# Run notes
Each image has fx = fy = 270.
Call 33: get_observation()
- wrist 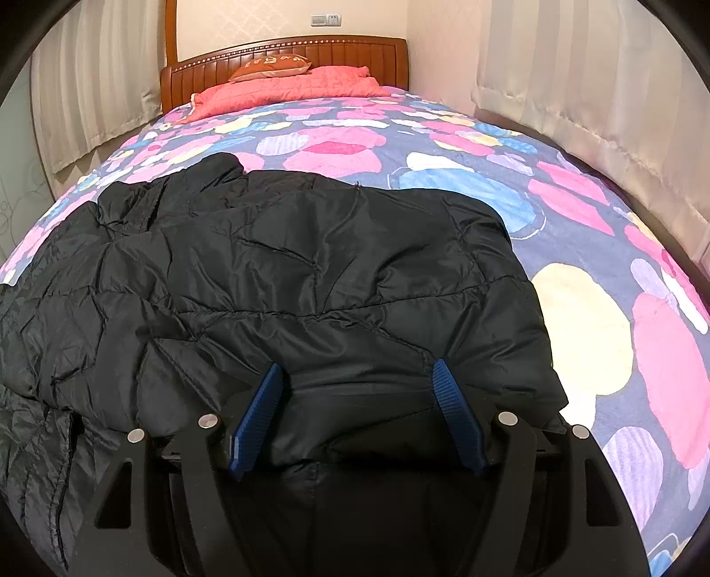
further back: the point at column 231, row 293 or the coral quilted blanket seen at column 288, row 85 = The coral quilted blanket seen at column 288, row 85
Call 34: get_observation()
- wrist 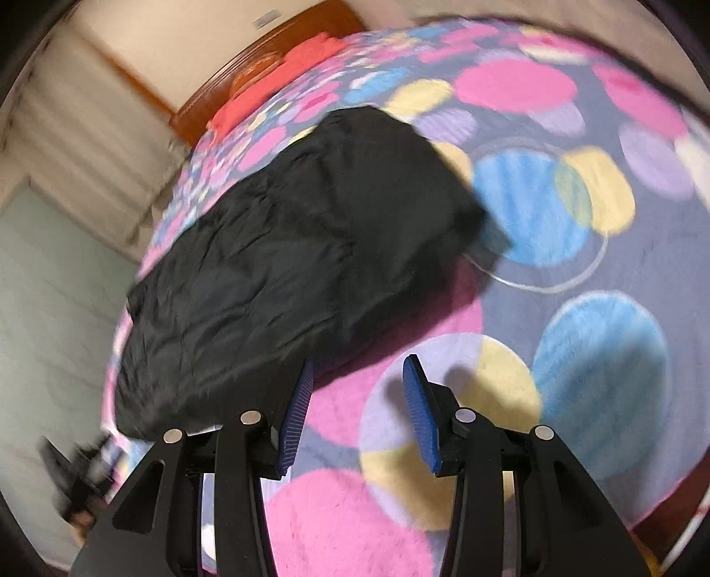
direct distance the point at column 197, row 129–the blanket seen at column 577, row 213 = 212.4 cm
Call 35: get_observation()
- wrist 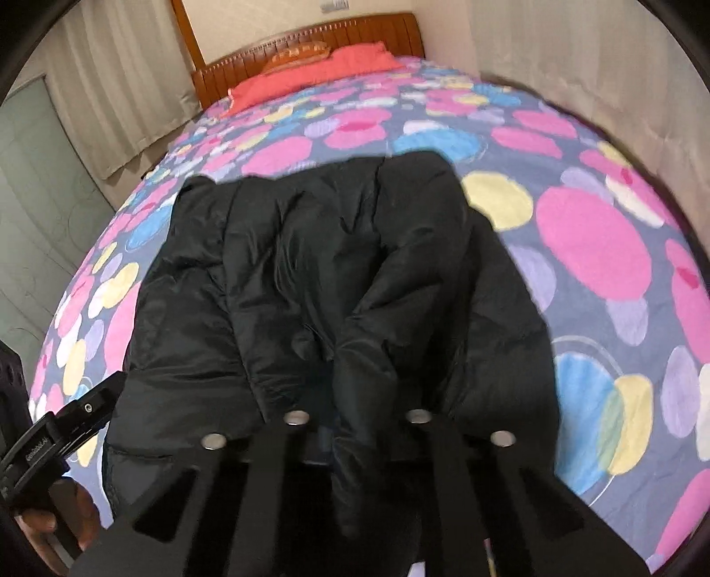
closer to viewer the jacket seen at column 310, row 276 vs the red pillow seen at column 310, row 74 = The jacket
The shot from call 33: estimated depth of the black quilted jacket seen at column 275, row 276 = 13.3 cm
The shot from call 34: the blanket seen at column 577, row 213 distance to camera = 13.4 cm
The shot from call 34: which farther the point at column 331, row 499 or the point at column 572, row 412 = The point at column 331, row 499
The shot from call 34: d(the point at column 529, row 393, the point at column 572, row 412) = 2.7 cm
